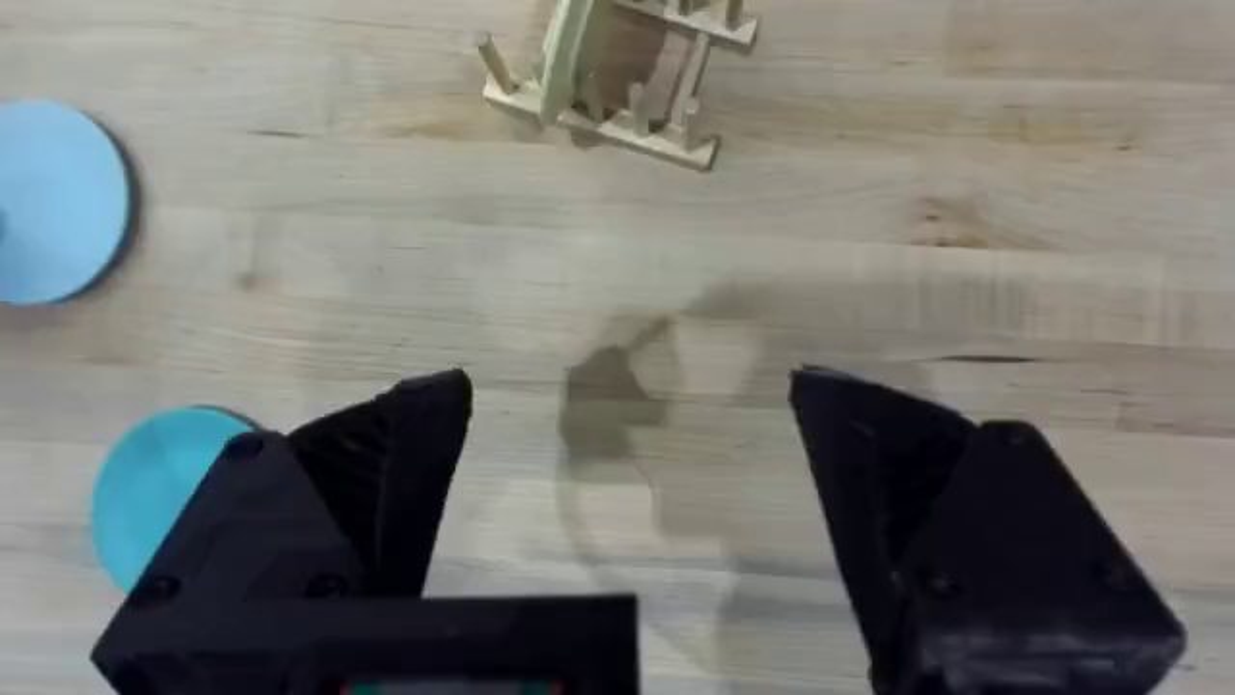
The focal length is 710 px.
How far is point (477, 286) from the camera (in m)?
0.388
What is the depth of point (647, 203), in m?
0.383
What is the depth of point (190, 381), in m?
0.397
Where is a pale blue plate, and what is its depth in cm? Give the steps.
Position in the image: (62, 163)
Edges: (64, 107), (64, 298)
Apparent size = 298 - 107 = 191 px
True size ≈ 10.9 cm
Depth = focal length * true size / apparent size = 710 * 10.9 / 191 = 40.5 cm
